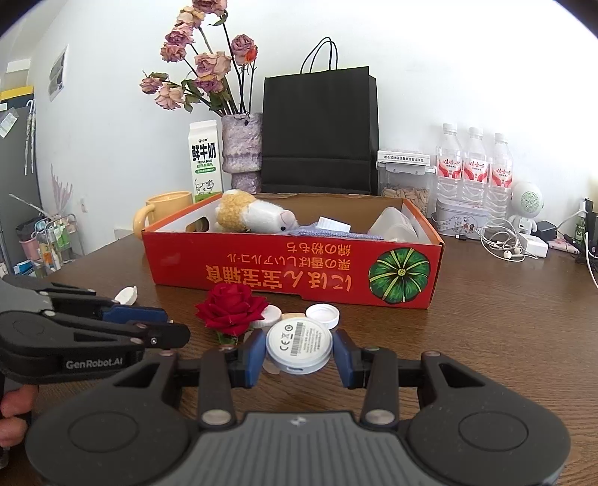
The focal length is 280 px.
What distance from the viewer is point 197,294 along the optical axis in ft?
0.977

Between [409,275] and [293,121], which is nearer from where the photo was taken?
[409,275]

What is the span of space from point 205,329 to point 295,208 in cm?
29.2

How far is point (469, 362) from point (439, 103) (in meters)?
0.568

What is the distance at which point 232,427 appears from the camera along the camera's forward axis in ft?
0.174

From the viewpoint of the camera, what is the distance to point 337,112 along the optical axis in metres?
0.497

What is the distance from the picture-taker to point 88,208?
48.78 inches

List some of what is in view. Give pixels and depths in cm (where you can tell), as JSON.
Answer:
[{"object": "white bottle cap", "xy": [322, 315]}, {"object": "white round puck", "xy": [297, 346], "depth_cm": 13.6}, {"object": "red cardboard box", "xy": [299, 268], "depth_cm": 26.7}]

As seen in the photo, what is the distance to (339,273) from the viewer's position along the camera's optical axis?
26.0 cm

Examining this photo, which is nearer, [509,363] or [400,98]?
[509,363]

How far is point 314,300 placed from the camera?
0.920ft

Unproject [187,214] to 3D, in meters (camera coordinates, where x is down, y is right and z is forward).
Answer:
(-0.081, -0.164, 0.379)

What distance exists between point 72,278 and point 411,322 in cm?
48.7

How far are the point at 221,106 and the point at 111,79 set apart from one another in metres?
0.855

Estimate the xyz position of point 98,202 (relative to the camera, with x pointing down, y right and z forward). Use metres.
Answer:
(-0.361, -1.080, 1.171)

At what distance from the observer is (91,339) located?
4.00 inches

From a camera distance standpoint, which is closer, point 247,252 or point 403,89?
point 247,252

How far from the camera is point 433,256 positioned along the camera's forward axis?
23.4cm
